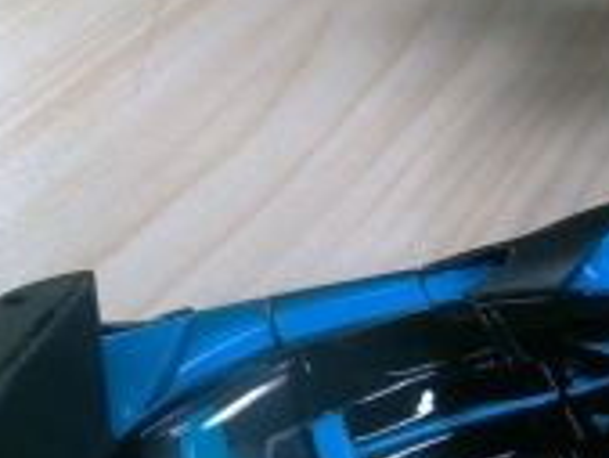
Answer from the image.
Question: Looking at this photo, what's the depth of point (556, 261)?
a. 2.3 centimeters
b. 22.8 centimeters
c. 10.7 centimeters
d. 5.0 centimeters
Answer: c.

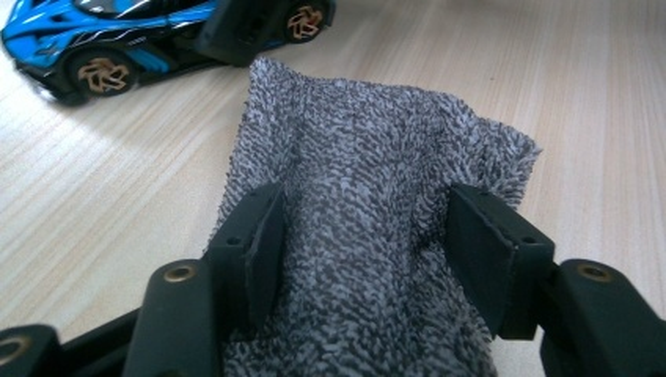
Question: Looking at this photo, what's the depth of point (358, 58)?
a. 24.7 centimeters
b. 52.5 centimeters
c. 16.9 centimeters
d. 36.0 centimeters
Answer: c.

